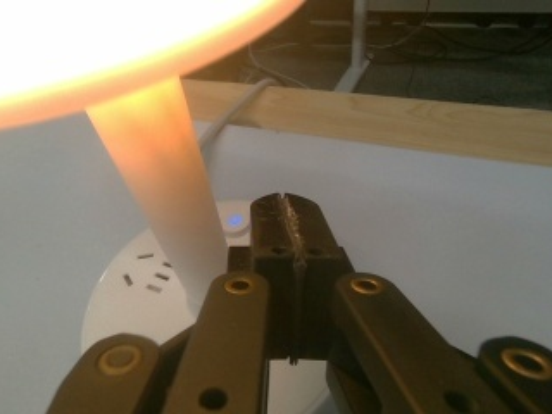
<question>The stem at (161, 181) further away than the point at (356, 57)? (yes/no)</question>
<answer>No.</answer>
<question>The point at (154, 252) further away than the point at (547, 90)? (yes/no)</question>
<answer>No.</answer>
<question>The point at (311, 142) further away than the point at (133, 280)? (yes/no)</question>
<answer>Yes.</answer>
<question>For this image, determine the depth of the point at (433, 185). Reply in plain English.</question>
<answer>I'd say 23.4 cm.</answer>
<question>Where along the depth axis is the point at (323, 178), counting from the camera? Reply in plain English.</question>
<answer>Around 24.5 cm.</answer>
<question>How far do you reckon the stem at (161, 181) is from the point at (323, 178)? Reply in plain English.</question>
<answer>It comes to 16.2 cm.</answer>
